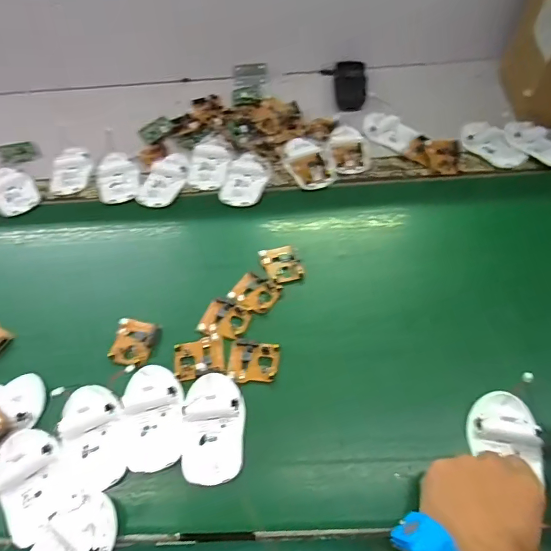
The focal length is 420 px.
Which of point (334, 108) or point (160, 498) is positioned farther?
point (334, 108)

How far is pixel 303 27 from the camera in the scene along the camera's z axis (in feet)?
2.394

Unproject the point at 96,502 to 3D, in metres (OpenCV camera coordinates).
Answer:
(-0.154, 0.195, 0.357)

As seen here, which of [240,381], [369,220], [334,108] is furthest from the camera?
[334,108]

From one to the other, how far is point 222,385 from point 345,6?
2.159 feet

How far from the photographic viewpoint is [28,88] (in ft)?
2.170

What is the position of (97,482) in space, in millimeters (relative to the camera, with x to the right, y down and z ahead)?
(-160, 186, 372)

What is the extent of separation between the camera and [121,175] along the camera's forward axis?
606 mm

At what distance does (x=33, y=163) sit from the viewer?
0.632m

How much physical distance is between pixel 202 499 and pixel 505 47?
80.9 centimetres

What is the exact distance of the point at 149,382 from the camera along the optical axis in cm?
41.4

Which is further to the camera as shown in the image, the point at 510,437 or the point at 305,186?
the point at 305,186

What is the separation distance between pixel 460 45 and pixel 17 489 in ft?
2.955

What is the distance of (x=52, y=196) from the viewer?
59.3 centimetres

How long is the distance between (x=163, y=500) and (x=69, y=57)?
687 mm

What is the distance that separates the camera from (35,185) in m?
0.604

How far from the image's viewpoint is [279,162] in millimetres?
600

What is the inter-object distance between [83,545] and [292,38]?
776 millimetres

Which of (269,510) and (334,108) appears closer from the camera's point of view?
(269,510)

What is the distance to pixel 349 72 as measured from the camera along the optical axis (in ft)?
2.301

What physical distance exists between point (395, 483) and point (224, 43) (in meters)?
0.741

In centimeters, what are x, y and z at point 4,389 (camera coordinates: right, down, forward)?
(-27.5, 11.6, 42.3)

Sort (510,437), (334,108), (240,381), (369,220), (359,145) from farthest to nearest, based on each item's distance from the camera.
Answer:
(334,108) → (359,145) → (369,220) → (240,381) → (510,437)
